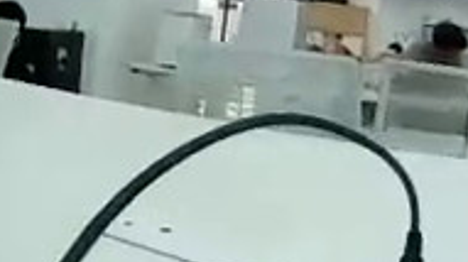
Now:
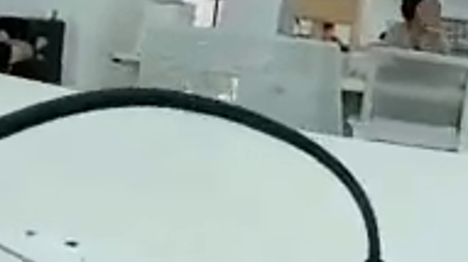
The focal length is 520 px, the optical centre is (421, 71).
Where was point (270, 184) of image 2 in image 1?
[311, 184]
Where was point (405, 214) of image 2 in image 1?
[429, 209]
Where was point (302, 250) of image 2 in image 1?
[349, 233]
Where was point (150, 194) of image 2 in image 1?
[213, 192]
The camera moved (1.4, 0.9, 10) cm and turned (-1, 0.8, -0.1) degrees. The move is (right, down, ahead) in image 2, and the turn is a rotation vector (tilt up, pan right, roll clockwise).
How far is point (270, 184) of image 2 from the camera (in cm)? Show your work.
In image 1: (311, 184)
Lens distortion: too large to triangulate
Estimated depth ≈ 51.7 cm
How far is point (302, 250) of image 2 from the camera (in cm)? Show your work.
In image 1: (349, 233)
Lens distortion: too large to triangulate
Estimated depth ≈ 35.6 cm
